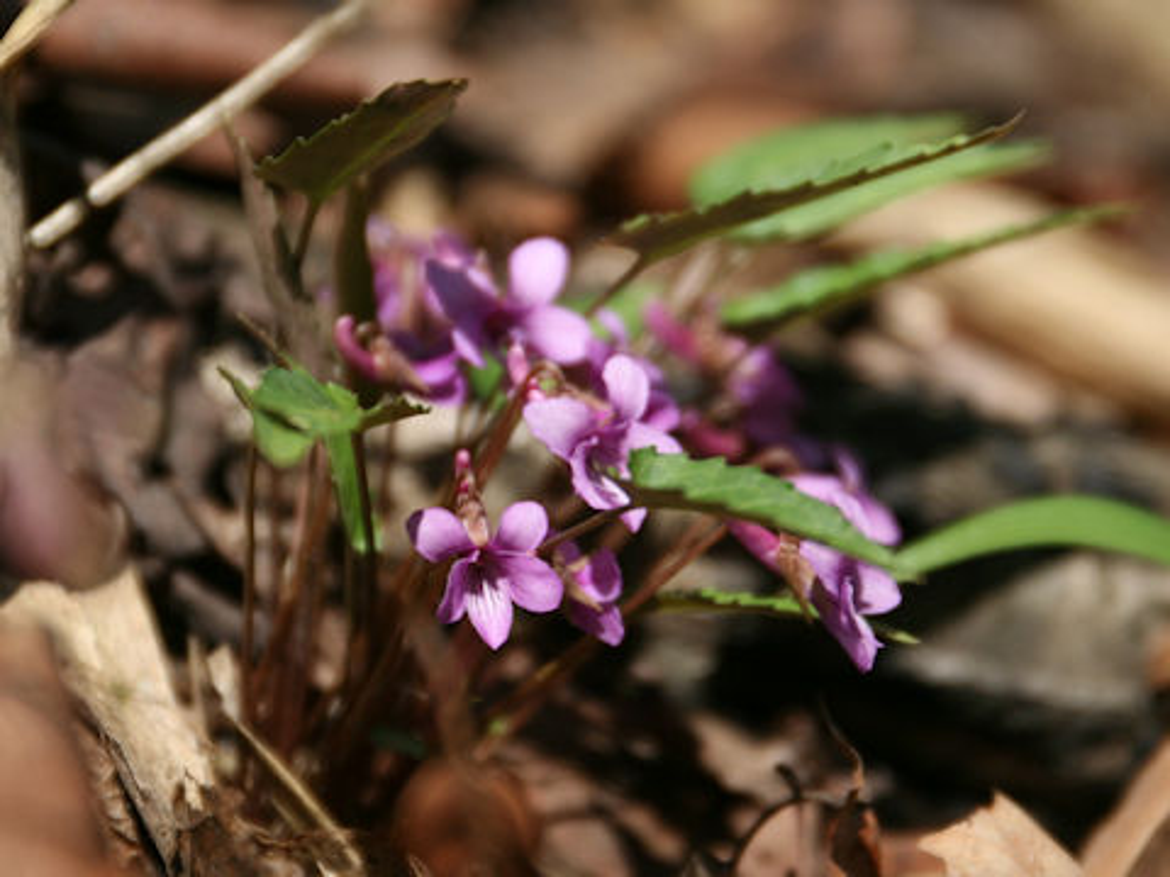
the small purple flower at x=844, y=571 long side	0.025 meters
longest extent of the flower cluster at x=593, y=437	0.074 meters
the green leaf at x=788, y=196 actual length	0.049 meters
